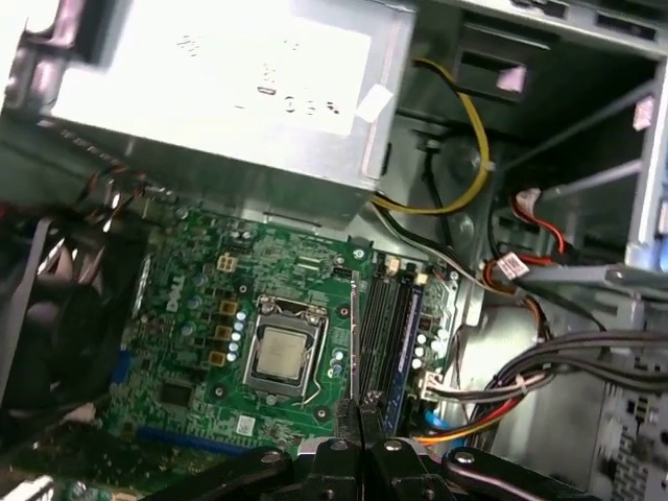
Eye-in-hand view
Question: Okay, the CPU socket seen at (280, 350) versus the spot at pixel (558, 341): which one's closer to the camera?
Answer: spot at pixel (558, 341)

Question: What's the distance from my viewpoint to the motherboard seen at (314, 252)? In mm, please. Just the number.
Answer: 305

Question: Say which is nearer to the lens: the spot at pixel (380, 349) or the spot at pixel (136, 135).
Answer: spot at pixel (136, 135)

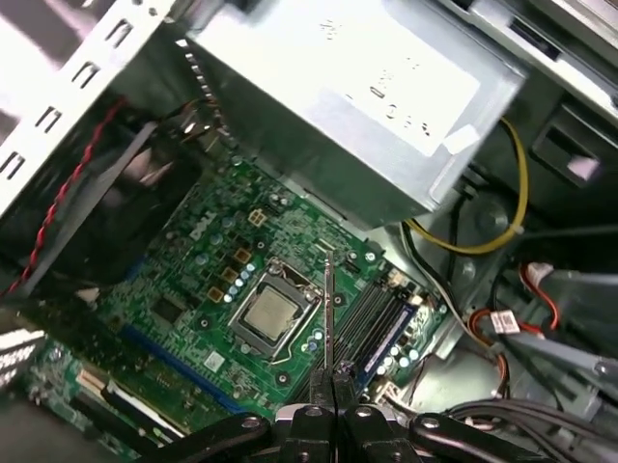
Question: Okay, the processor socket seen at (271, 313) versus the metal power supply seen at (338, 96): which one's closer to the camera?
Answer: metal power supply

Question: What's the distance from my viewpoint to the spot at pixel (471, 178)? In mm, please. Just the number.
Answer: 329

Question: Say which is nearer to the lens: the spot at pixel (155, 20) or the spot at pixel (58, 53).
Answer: spot at pixel (155, 20)

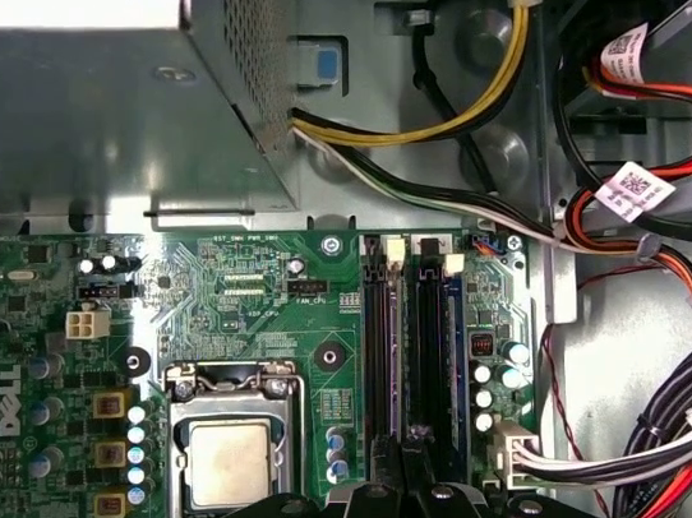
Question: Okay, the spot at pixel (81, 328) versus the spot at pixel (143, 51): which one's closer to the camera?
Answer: spot at pixel (143, 51)

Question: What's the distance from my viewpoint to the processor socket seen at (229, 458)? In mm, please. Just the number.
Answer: 191

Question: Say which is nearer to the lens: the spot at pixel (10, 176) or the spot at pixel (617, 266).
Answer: spot at pixel (10, 176)

